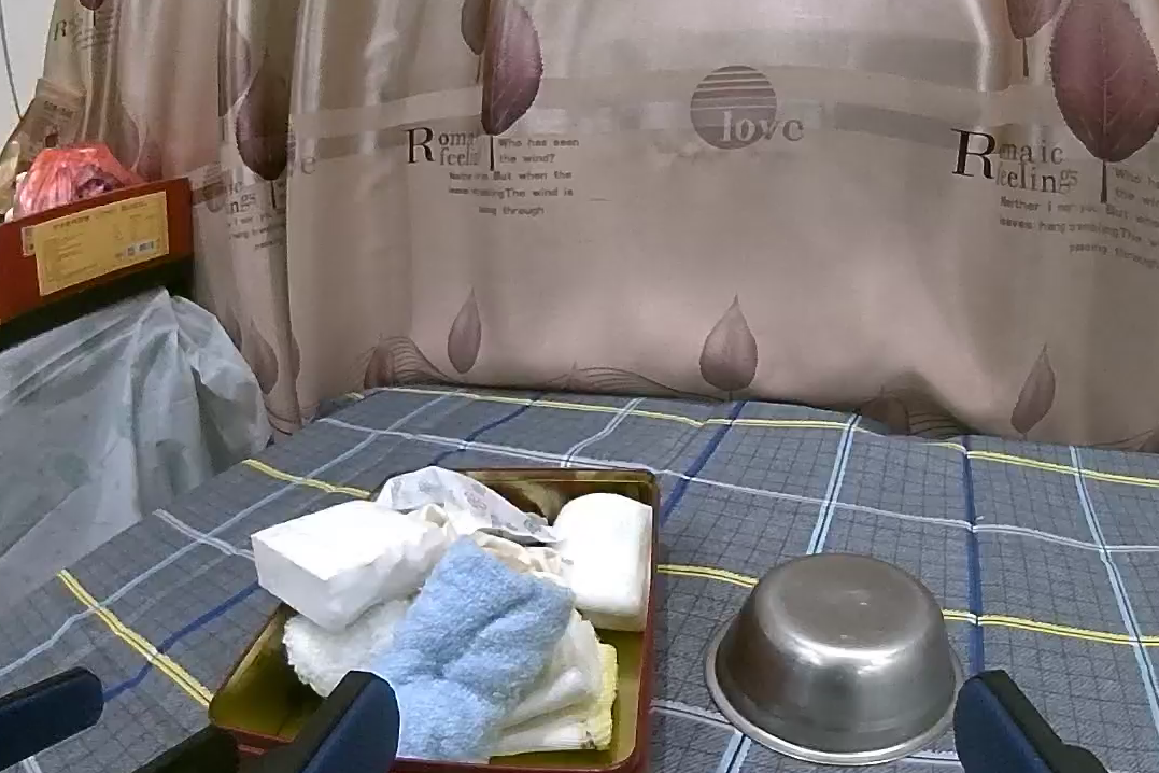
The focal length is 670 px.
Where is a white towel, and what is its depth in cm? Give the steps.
Position in the image: (606, 532)
Opposite edges: (566, 558), (649, 563)
Size in pixels = √((649 - 566)² + (563 - 558)²) = 83 px
Actual size ≈ 4.2 cm
Distance from the camera = focal length · actual size / size in pixels = 670 · 4.2 / 83 = 33.9 cm
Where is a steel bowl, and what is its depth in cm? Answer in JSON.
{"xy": [833, 663], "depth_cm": 26.3}
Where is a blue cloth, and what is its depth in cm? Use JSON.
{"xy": [480, 634], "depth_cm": 23.4}
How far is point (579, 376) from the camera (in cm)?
64.3
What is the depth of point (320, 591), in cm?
24.0
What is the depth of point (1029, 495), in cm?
46.0
